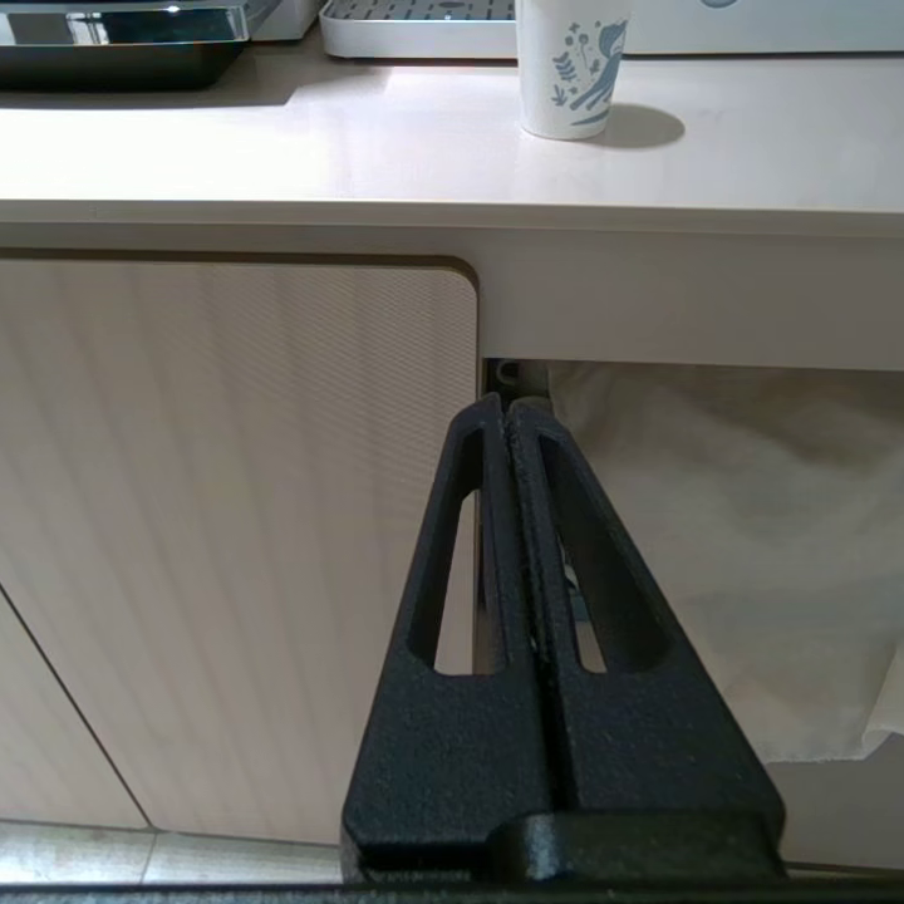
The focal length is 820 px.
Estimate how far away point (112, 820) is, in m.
1.02
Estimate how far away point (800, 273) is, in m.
0.44
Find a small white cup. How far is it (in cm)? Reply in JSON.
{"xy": [576, 108], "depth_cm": 47.1}
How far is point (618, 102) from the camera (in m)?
0.53
